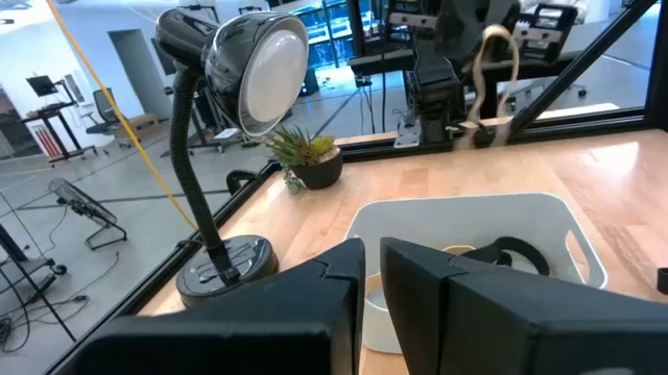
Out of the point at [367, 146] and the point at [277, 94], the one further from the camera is the point at [367, 146].
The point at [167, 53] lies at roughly 362 millimeters from the camera.
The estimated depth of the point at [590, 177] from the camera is 472 millimeters.
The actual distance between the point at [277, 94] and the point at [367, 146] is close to 418 millimeters.
